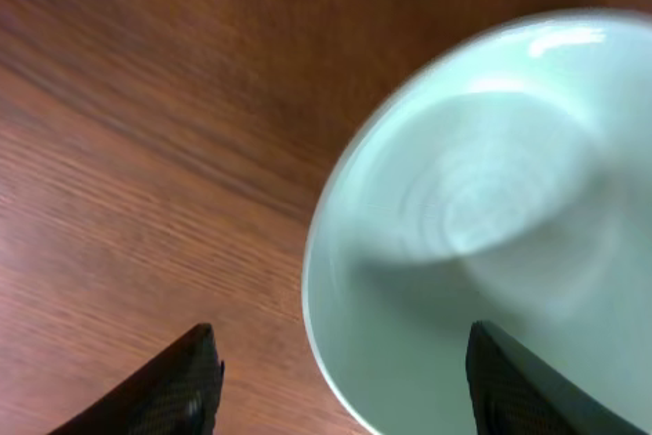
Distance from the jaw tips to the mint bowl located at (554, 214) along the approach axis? It's 64 millimetres.
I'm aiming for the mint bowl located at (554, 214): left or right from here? Right!
